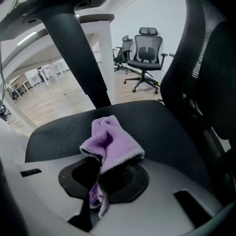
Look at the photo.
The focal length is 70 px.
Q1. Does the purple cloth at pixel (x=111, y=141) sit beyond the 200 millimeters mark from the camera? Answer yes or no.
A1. no

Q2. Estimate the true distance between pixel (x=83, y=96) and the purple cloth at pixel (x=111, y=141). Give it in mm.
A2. 1201

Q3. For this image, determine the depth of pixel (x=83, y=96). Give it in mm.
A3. 1073

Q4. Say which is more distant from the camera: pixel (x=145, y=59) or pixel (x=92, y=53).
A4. pixel (x=145, y=59)

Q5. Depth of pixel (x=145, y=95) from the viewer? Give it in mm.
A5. 1080

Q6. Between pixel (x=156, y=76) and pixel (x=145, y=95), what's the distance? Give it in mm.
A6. 672

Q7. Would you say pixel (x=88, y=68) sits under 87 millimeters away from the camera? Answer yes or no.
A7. no

